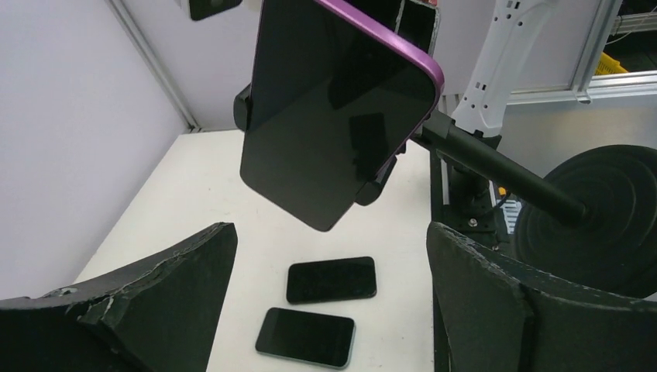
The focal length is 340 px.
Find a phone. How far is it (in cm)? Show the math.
Position in the image: (302, 336)
Edges: (261, 328), (351, 345)
Apparent size = sqrt((351 - 261)^2 + (345 - 328)^2) = 92 px
Physical size: about 14.2 cm
Depth = focal length * physical size / apparent size = 340 * 14.2 / 92 = 52.5 cm
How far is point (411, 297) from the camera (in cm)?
51.0
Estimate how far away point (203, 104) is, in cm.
94.7
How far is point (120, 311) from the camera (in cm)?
7.0
